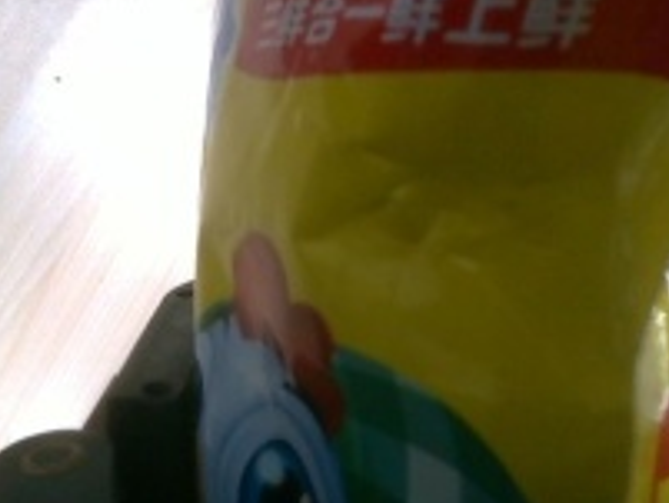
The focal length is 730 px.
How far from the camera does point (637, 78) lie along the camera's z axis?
0.053m

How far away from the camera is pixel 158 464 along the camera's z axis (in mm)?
73

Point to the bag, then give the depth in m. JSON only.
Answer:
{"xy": [454, 214], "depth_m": 0.058}

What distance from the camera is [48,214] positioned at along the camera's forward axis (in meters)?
0.283

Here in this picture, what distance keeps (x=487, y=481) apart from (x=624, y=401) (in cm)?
1.2

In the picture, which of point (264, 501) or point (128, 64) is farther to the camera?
point (128, 64)

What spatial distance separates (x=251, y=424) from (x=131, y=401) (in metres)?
0.015

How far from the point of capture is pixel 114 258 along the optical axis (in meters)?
0.350

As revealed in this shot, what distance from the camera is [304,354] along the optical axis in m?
0.063

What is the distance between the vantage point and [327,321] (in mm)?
61

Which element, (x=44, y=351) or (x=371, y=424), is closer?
(x=371, y=424)

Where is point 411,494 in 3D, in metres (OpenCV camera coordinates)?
(0.006, 0.020, 0.060)

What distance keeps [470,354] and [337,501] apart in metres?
0.018

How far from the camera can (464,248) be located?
5.7 centimetres

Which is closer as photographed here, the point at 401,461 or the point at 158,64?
the point at 401,461

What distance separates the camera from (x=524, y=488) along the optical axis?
5.7 centimetres

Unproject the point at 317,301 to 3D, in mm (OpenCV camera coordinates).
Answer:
(-1, 4, 62)

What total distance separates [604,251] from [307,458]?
3.0 centimetres
